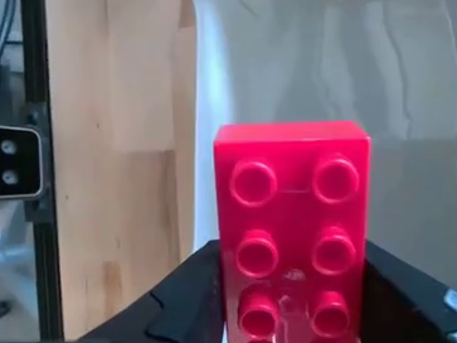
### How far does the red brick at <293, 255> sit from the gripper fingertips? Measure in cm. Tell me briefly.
Distance from the claw tips to the red brick at <293, 255> is estimated at 2 centimeters.

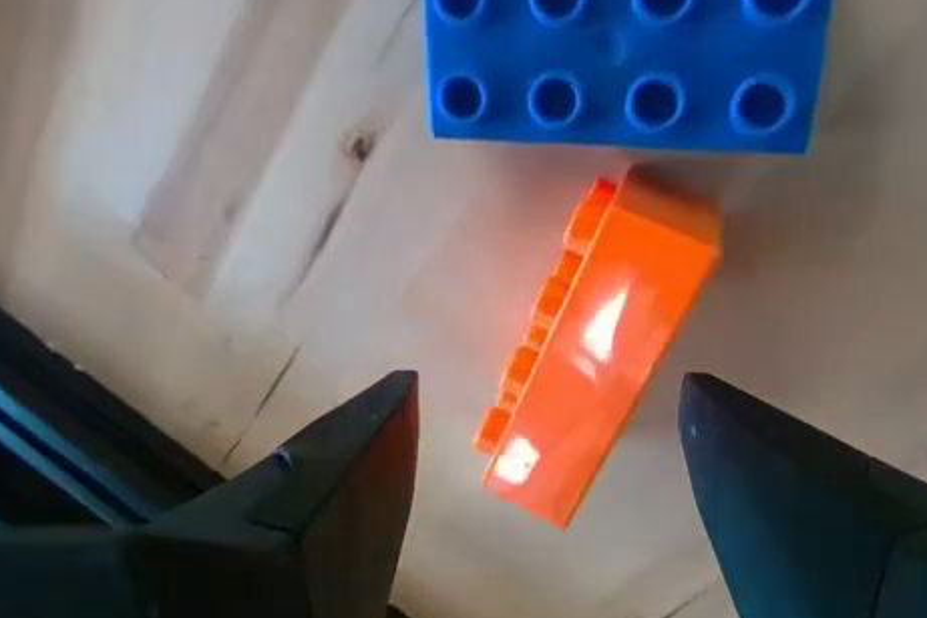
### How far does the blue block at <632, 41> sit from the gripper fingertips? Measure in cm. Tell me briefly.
Distance from the claw tips to the blue block at <632, 41> is estimated at 6 centimeters.

